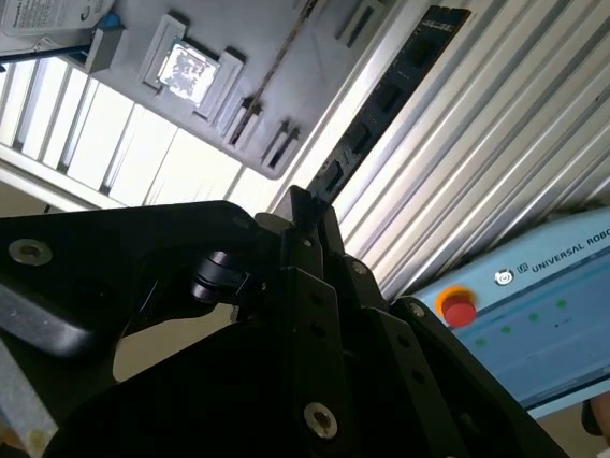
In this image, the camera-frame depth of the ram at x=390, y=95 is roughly 5 inches.
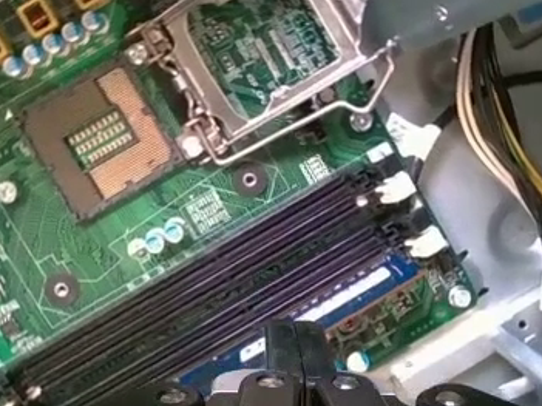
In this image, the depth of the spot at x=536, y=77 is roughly 9 inches.
